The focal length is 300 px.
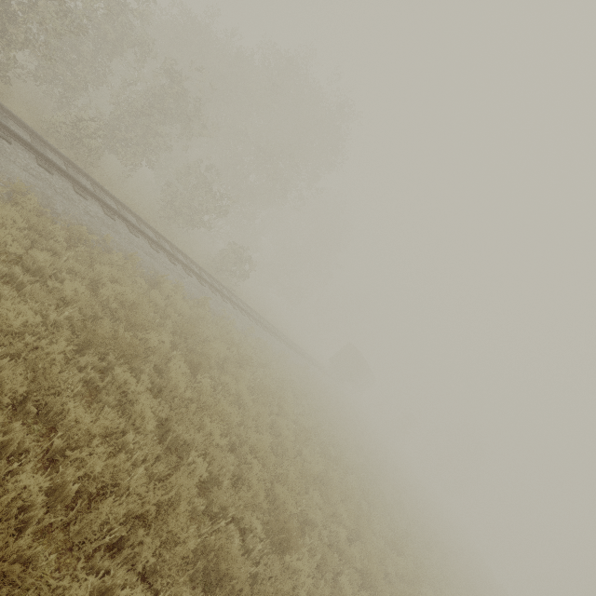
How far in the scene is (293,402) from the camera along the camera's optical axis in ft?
45.6

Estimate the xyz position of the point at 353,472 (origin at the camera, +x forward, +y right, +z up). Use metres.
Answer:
(13.38, 2.49, -7.84)

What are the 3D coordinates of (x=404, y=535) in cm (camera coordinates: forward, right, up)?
(1330, 476, -1062)

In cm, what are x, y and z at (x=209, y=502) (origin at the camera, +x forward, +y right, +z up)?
(533, -157, -365)

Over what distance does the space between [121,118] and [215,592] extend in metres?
18.3

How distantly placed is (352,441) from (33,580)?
17783 mm

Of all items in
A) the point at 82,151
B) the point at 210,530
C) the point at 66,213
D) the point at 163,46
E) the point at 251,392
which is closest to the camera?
the point at 210,530

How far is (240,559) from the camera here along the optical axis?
450 centimetres

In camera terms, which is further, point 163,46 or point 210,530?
point 163,46

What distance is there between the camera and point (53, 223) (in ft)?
23.7

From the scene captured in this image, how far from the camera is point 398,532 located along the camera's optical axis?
12.4 m

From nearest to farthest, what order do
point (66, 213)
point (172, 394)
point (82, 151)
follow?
point (172, 394), point (66, 213), point (82, 151)

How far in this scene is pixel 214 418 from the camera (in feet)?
19.9

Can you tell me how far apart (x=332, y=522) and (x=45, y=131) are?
17067mm

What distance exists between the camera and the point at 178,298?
991cm

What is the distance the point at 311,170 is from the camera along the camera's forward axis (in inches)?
1128

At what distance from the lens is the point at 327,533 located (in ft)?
24.4

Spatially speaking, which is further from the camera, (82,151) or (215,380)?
(82,151)

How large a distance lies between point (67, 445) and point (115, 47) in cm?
1638

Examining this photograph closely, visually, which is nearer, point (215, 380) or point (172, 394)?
point (172, 394)
